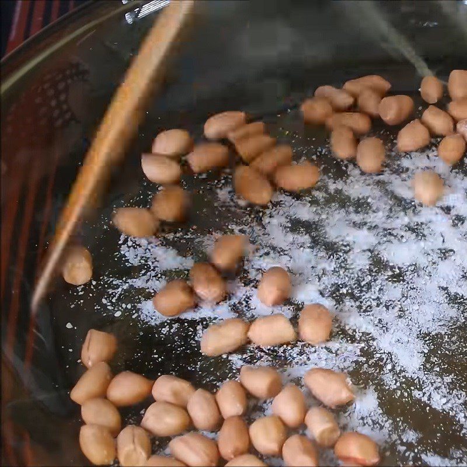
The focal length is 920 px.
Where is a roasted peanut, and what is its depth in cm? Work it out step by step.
Position in the image: (328, 386)
Opposite edges: (306, 373), (352, 400)
Size in the image = √((352 - 306)² + (400 - 373)²) = 53 px
True size ≈ 1.4 cm
Depth = focal length × true size / size in the image = 920 × 1.4 / 53 = 24.3 cm
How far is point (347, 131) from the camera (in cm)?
28.4
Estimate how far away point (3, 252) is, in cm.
24.3
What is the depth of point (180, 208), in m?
0.27
